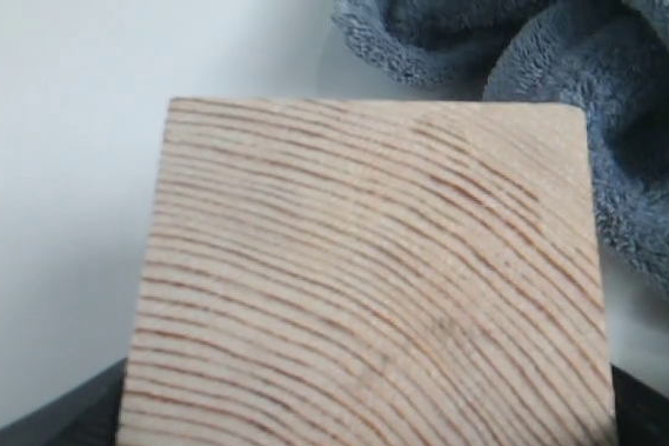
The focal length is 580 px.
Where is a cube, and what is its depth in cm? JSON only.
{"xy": [361, 341], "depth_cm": 8.8}
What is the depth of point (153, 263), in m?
0.091
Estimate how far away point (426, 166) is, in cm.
9.6
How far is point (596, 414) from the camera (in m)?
0.087
